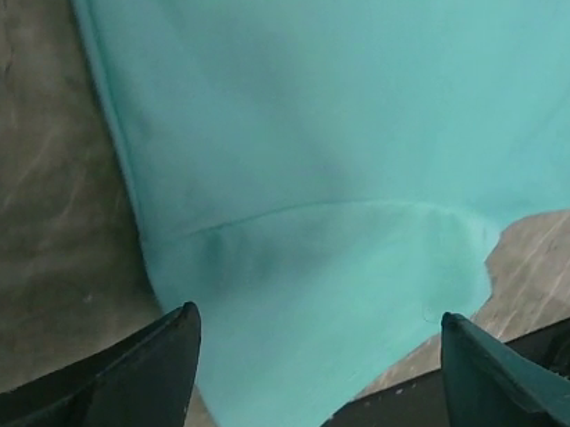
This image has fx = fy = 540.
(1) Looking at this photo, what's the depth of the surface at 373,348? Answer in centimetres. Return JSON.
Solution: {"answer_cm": 25.4}
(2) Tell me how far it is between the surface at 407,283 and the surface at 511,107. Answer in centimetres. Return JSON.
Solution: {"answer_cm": 9.6}
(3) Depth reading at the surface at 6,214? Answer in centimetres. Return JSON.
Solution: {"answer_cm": 13.7}
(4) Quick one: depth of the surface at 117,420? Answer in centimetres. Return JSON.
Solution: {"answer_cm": 9.7}
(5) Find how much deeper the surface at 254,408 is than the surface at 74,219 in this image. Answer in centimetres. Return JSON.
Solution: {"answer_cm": 6.7}
